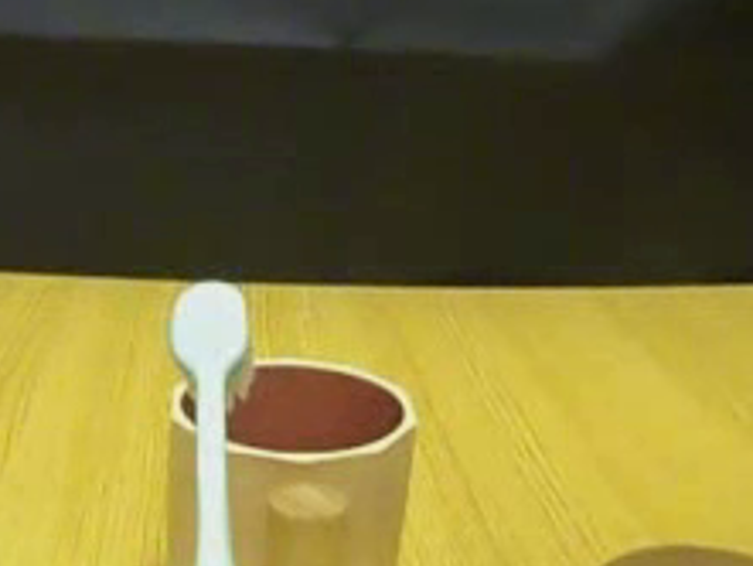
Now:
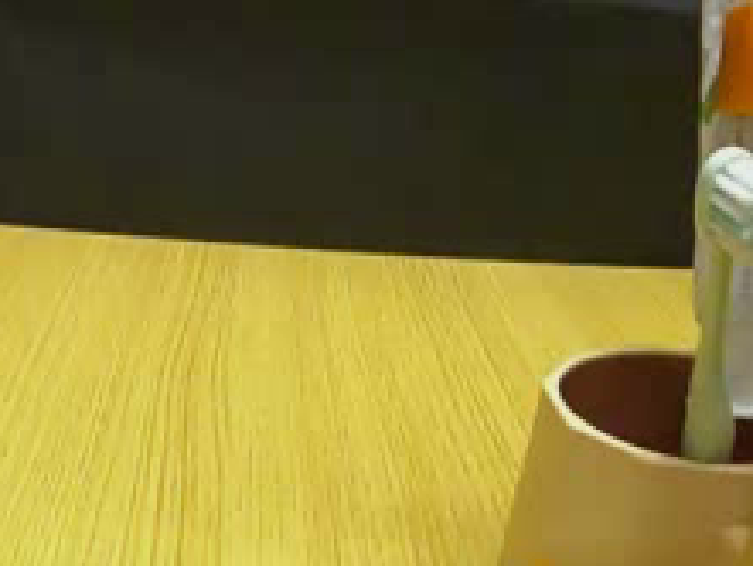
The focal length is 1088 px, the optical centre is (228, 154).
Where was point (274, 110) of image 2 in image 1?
[100, 157]
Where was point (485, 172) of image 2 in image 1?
[295, 205]
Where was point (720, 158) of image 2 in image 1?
moved
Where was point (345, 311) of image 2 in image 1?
[152, 334]
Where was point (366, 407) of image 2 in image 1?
[144, 414]
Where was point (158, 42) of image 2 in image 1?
out of view
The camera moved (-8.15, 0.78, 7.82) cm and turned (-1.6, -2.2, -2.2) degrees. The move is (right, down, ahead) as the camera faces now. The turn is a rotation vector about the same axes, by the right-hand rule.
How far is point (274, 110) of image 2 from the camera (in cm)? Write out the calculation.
In image 1: (100, 157)
Lens distortion: small
Without the rotation = (100, 157) rotated by (1.6, 2.2, 2.2) degrees = (143, 123)
Parallax in x = 143 − 274 = -131 px
Pixels from centre = 143 − 228 = -85 px
Depth = (focal length × move right − pixels from centre × move ahead) / parallax = (1088 × (-8.15) − (-85) × 7.82) / (-131) = (-8867.2 − (-664.7)) / (-131) = -8202.5 / (-131) = 62.6 cm
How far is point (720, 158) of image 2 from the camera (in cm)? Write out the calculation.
In image 1: it moved, so can't triangulate
Estimated depth ≈ 21.7 cm
